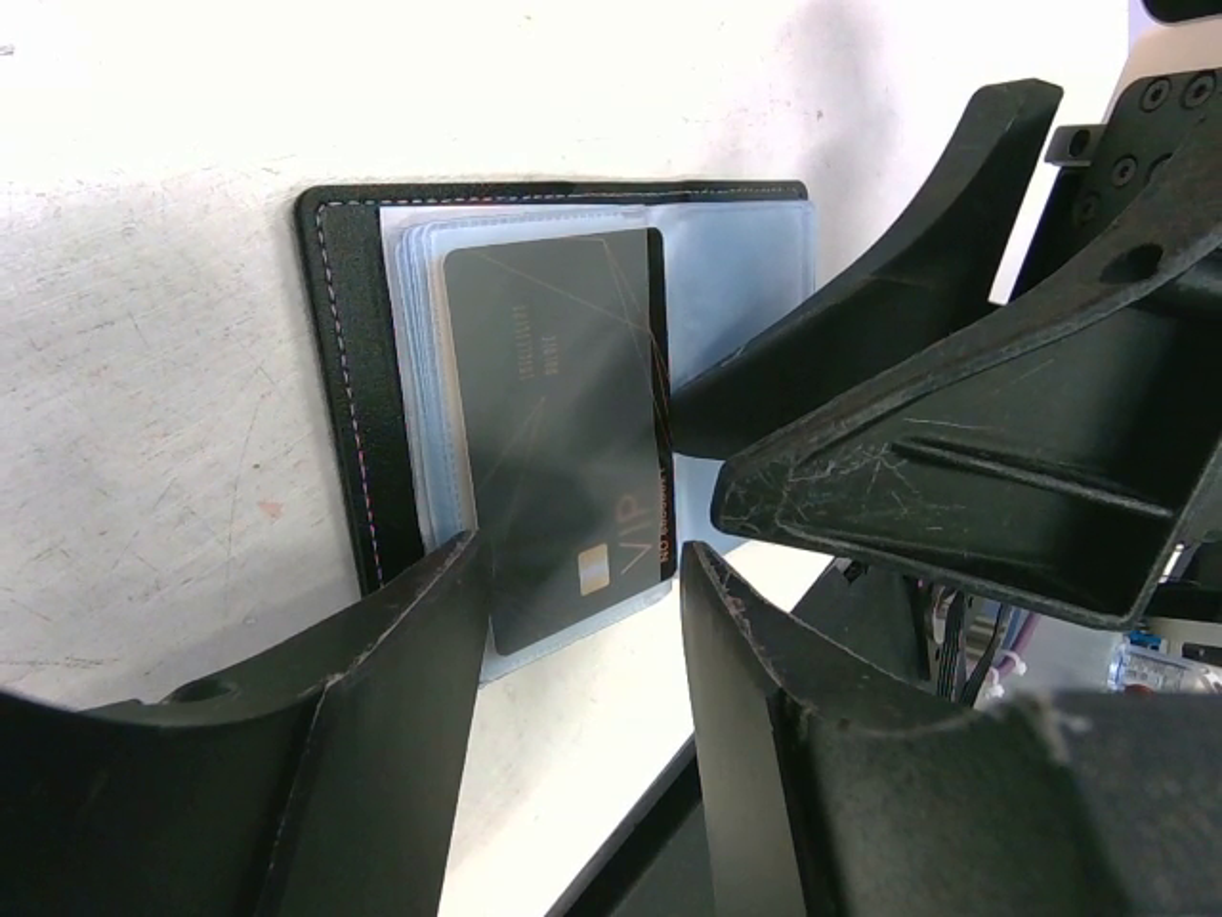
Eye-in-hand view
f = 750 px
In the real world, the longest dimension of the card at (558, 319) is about 8.7 cm.
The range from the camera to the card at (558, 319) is 15.9 cm.
